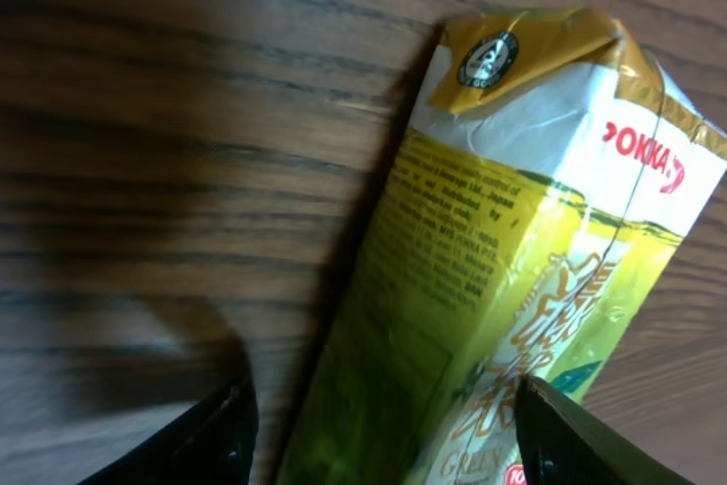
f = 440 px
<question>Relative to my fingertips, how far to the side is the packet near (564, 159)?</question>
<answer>Right 27 mm</answer>
